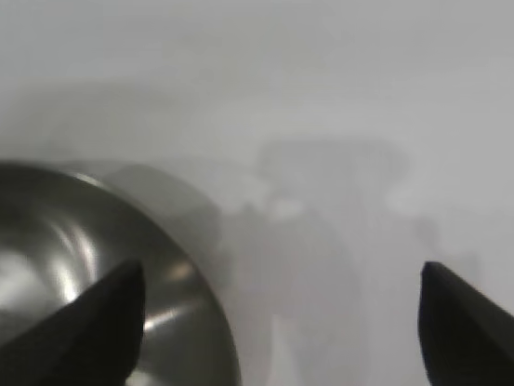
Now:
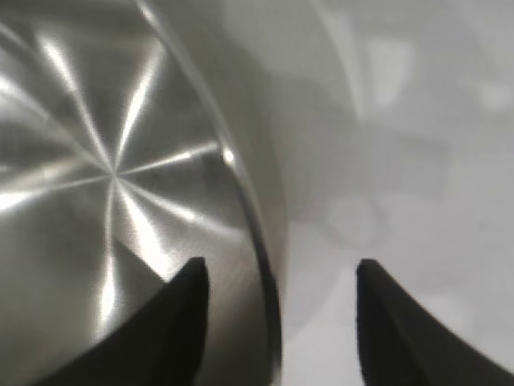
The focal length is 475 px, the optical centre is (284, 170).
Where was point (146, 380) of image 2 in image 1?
on the gripper
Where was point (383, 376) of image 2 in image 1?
on the gripper
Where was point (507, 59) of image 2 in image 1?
[201, 150]
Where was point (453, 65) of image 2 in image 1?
[175, 159]
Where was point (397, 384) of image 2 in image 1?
on the gripper
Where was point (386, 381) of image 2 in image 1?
on the gripper
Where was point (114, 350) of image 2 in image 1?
on the gripper
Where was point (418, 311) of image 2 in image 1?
on the gripper
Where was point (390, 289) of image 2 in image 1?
on the gripper
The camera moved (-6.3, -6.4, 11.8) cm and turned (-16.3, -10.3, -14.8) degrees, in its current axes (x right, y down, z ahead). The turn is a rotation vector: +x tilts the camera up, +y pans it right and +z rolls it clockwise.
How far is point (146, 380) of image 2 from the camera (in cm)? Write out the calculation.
Same point in image 1: it moves with the camera, so can't triangulate
Depth by eye ≈ 7.1 cm
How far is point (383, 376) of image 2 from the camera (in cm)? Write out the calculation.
Same point in image 1: it moves with the camera, so can't triangulate
Depth by eye ≈ 9.9 cm
